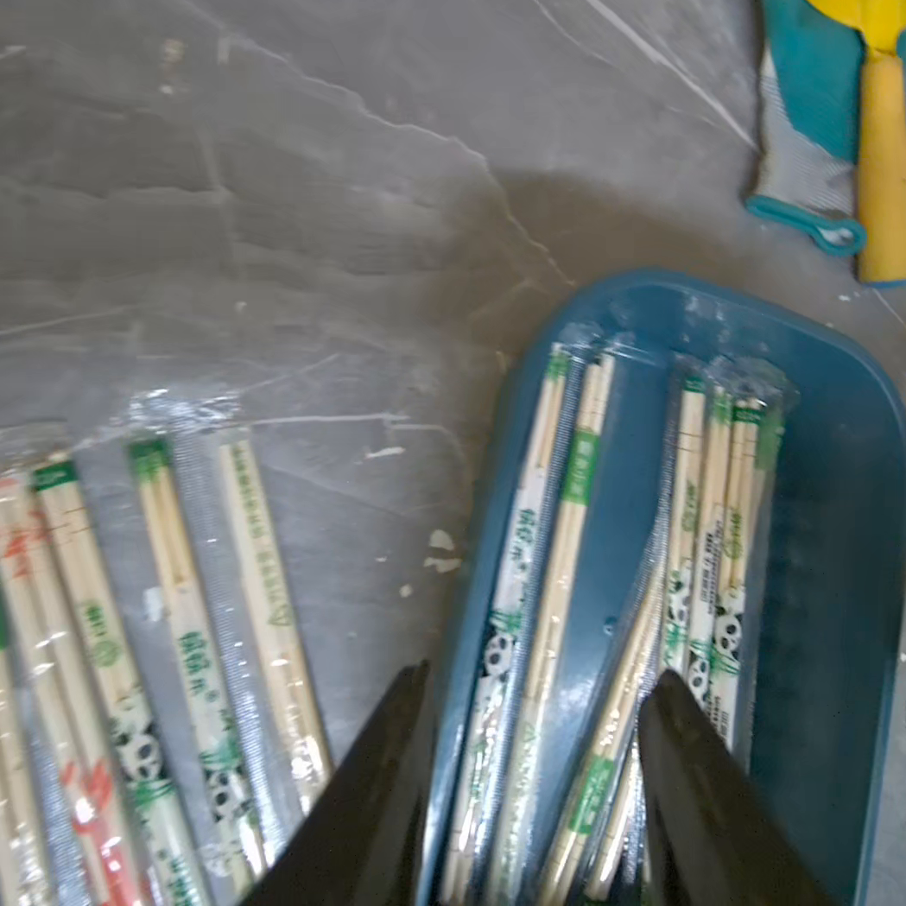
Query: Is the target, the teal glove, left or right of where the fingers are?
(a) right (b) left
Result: a
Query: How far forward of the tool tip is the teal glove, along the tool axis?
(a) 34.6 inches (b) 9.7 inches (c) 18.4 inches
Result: b
